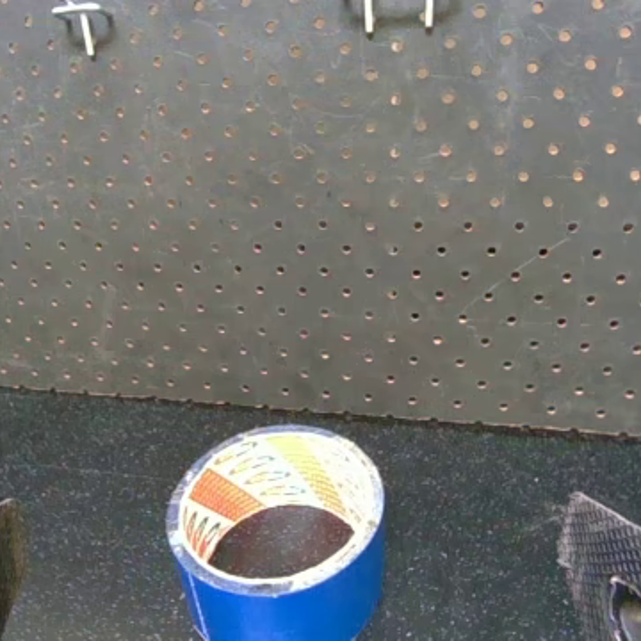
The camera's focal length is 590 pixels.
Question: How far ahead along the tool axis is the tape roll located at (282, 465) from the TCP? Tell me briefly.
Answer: About 14.1cm.

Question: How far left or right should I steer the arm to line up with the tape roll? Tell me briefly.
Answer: Maybe 0.8cm left.

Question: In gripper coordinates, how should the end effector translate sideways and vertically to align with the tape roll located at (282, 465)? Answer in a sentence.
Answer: The gripper should go 0.8cm left and 11.8cm down.

